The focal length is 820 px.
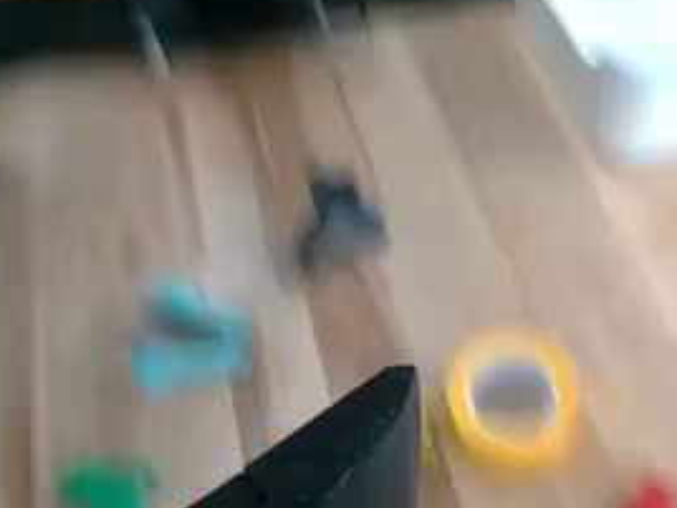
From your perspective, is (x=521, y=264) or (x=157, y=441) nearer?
(x=157, y=441)

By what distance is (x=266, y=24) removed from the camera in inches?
22.15

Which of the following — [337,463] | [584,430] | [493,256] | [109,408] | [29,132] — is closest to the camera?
[337,463]

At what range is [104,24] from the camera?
21.86 inches

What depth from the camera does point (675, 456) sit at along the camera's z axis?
35.9 centimetres

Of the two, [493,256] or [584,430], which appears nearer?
[584,430]

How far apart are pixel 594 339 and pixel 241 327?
0.585ft

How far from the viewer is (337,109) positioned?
0.520 metres

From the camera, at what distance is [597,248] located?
0.436 metres

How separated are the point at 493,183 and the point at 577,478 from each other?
0.185 m

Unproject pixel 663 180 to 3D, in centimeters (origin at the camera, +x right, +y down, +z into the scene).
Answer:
(19.3, -4.4, 46.2)

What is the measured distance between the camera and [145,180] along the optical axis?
0.496 metres

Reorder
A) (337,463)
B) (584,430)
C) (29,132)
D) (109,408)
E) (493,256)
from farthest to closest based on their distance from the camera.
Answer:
(29,132) → (493,256) → (109,408) → (584,430) → (337,463)

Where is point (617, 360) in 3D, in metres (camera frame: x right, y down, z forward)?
(0.140, 0.053, 0.393)

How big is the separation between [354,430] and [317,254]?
35.8 cm

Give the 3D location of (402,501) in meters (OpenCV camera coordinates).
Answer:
(0.008, 0.028, 0.093)

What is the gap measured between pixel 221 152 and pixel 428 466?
0.759 ft

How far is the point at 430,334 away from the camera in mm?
414

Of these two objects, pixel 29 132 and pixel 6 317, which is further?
pixel 29 132

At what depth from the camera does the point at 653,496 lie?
334mm

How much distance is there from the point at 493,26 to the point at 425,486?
1.095 feet

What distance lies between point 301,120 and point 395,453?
442 millimetres

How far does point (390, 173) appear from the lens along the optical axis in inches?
19.06
